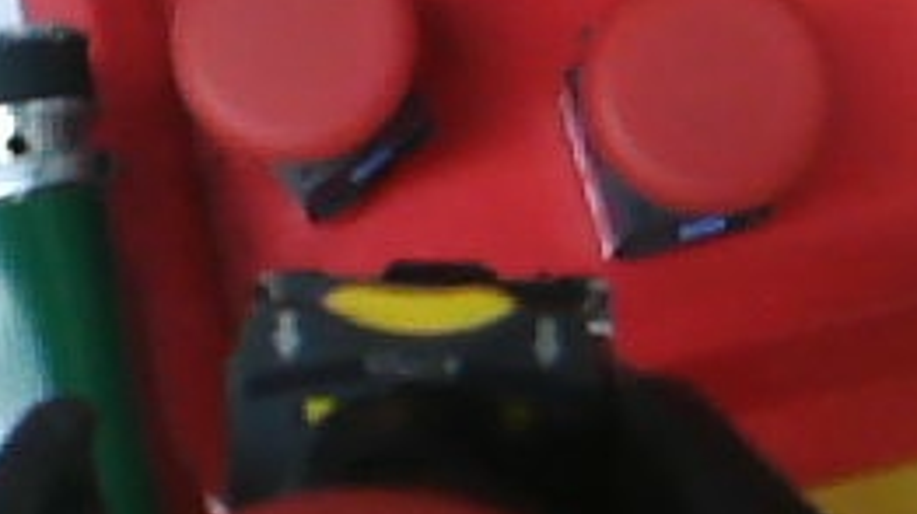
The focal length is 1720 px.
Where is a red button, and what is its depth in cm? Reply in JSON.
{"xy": [701, 68], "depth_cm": 26.0}
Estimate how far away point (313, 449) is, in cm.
10.7
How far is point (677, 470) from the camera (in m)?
0.098
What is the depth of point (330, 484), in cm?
10.4
